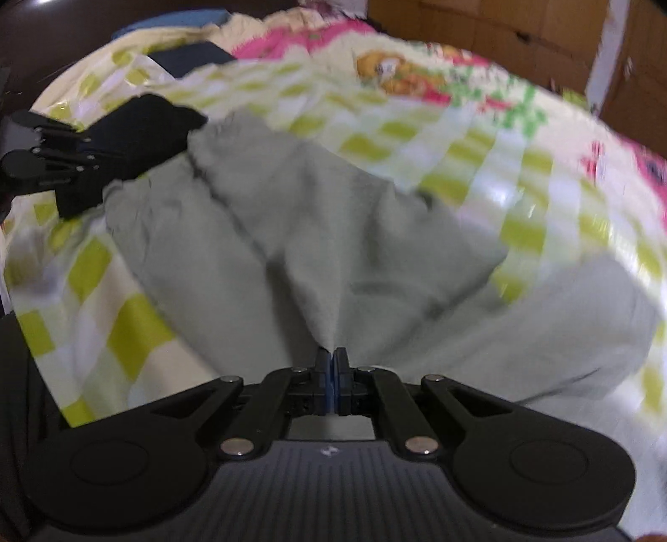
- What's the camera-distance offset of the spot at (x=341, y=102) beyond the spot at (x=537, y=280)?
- 0.210 m
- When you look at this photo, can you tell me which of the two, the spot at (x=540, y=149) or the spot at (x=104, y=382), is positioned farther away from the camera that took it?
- The spot at (x=540, y=149)
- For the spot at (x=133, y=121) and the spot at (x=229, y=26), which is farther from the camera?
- The spot at (x=229, y=26)
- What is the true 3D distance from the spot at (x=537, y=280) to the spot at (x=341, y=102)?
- 0.397 m
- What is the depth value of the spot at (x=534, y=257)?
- 0.276 m
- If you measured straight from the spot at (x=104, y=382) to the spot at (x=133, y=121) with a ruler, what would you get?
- 0.388 m
